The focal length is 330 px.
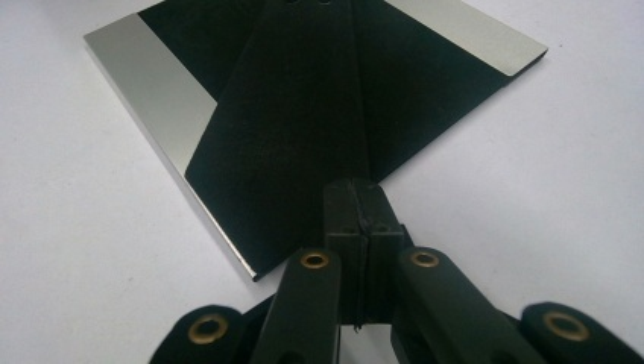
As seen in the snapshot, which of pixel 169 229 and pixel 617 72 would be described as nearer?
pixel 169 229

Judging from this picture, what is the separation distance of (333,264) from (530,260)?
7.6 cm

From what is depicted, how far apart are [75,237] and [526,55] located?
0.661ft

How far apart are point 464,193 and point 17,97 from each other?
0.200 m

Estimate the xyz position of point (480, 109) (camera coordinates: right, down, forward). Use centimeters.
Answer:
(6.6, -3.0, 13.7)

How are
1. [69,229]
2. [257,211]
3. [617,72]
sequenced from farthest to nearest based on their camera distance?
1. [617,72]
2. [69,229]
3. [257,211]

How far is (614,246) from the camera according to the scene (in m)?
0.107

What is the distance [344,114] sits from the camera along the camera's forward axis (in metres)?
0.125

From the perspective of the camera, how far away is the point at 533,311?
0.055 metres

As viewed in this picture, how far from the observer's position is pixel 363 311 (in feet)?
0.247

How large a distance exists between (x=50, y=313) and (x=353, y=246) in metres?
0.102

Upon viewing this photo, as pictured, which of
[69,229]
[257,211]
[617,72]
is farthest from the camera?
[617,72]

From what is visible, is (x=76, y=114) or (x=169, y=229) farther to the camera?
(x=76, y=114)

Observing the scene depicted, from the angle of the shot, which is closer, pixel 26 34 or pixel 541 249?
pixel 541 249

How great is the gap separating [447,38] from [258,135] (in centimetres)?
10.5

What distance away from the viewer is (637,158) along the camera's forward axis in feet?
0.404

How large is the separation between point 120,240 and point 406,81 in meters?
0.126

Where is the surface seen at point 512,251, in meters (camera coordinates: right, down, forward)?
(0.063, 0.023, 0.108)

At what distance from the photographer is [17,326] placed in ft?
0.336

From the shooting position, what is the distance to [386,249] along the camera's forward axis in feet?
0.239

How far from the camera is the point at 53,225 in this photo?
119 mm

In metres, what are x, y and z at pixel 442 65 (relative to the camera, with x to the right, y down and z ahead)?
(0.054, -0.051, 0.146)

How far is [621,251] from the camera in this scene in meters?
0.106
